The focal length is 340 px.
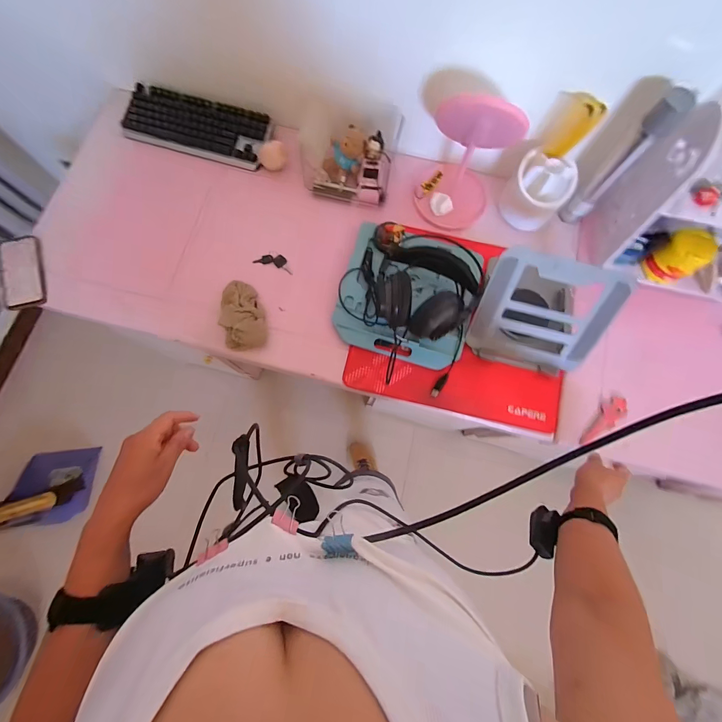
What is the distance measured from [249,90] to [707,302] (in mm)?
1175

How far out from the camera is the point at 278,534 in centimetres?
27.4

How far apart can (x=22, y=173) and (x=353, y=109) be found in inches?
53.39

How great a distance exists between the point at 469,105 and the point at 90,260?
0.829m

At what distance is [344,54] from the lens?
69.1 centimetres

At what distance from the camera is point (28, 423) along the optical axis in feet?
4.707

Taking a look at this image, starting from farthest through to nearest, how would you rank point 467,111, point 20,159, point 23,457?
point 23,457, point 20,159, point 467,111

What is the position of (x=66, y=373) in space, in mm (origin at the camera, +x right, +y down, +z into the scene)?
(-1320, 55, 1511)

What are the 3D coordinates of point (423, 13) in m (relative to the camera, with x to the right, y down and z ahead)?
(0.121, -0.676, 0.655)

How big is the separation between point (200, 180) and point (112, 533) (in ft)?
2.521

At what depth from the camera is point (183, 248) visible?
92.5cm

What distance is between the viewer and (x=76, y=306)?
2.489 feet

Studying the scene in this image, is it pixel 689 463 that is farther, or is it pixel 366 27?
pixel 689 463

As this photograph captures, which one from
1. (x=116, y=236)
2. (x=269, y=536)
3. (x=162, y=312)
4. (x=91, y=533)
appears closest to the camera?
(x=269, y=536)

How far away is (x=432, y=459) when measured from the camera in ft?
4.418

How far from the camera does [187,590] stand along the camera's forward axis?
23.6 cm

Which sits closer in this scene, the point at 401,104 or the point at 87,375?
the point at 401,104

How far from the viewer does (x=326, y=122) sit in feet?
2.443

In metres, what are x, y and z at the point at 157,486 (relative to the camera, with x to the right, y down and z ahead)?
(-0.223, 0.138, 0.370)

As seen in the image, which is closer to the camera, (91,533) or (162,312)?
(91,533)

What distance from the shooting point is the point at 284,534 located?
276 millimetres

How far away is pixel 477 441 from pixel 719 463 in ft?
2.107

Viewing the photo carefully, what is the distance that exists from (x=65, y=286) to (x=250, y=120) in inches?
22.02
